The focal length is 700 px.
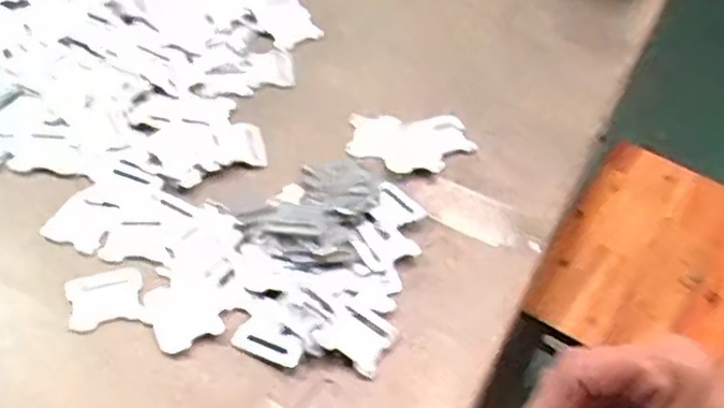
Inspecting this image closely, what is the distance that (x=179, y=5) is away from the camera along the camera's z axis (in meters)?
0.71

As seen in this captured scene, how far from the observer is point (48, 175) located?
60.3cm

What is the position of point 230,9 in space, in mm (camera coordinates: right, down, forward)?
(-137, -202, 730)

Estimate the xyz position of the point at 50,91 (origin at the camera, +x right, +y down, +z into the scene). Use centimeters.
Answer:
(-28.0, -10.1, 63.2)

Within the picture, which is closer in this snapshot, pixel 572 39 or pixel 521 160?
pixel 521 160

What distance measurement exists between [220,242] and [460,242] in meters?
0.20

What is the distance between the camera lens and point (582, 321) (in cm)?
72.9

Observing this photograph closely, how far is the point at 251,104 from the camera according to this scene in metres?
0.66

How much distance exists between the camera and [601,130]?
639mm

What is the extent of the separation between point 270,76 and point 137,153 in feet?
0.50

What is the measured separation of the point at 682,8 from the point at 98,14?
0.59 metres

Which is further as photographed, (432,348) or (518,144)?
(518,144)

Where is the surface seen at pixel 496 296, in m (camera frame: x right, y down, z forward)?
(0.107, 0.074, 0.553)

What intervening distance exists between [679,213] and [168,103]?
576mm

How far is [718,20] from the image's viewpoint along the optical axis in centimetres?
66.7

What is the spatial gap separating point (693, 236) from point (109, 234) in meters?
0.62

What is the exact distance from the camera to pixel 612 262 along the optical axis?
0.76m

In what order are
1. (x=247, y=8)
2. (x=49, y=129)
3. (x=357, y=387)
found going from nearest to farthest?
(x=357, y=387) < (x=49, y=129) < (x=247, y=8)

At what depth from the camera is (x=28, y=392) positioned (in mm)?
490

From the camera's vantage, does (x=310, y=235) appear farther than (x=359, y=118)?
No

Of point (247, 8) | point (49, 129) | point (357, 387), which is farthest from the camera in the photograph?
point (247, 8)

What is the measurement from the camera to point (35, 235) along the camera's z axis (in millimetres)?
567

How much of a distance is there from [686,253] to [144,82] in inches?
23.69
